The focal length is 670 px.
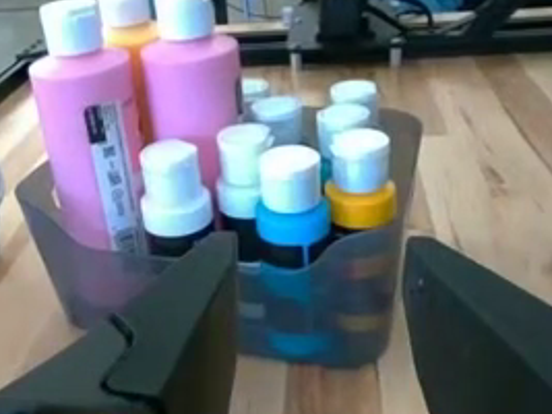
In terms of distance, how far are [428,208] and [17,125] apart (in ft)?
1.192

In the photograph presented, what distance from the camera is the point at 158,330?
73mm

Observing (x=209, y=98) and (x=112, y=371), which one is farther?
(x=209, y=98)

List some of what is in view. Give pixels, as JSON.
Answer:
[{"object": "tray", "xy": [249, 294]}]

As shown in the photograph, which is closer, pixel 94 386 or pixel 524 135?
pixel 94 386

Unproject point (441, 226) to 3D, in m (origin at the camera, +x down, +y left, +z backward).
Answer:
(0.011, -0.097, -0.398)

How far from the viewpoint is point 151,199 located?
316 millimetres

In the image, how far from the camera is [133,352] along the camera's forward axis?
69mm

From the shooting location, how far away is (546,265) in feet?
1.183

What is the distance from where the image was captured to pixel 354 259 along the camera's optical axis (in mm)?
292

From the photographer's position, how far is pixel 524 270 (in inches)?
14.11

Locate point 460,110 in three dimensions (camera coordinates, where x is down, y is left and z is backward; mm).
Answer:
(-78, -147, -536)

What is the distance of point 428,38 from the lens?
26.59 inches

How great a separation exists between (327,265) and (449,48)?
17.59 inches

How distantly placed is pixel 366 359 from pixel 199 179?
11.3 centimetres

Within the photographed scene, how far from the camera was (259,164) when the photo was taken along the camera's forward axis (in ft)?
1.006

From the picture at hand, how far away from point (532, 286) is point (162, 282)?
29.9 centimetres

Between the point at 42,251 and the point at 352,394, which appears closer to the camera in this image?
the point at 352,394
